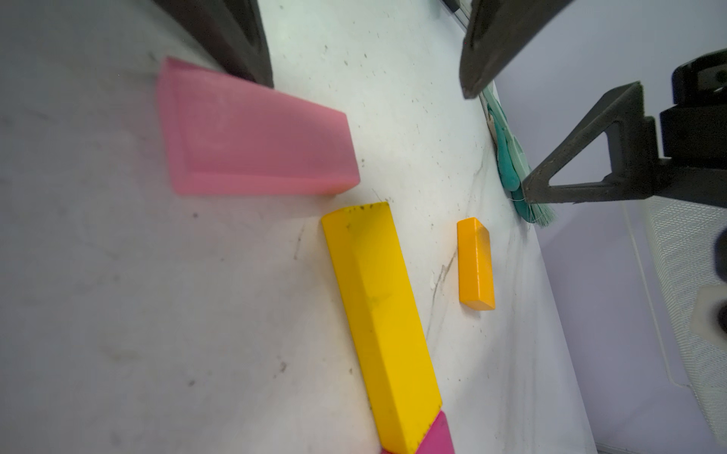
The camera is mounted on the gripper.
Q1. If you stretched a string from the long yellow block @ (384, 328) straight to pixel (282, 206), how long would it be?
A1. Approx. 5.8 centimeters

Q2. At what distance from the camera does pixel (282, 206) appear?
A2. Approx. 9.4 centimeters

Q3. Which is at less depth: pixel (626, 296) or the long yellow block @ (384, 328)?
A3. The long yellow block @ (384, 328)

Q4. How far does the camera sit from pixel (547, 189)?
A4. Approx. 17.5 centimeters

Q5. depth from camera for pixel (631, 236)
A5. Approx. 42.8 centimeters

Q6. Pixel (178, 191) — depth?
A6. Approx. 7.0 centimeters

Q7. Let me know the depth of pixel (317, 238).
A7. Approx. 10.2 centimeters

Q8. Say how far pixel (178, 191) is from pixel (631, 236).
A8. Approx. 61.1 centimeters

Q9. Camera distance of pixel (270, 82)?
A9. Approx. 9.5 centimeters

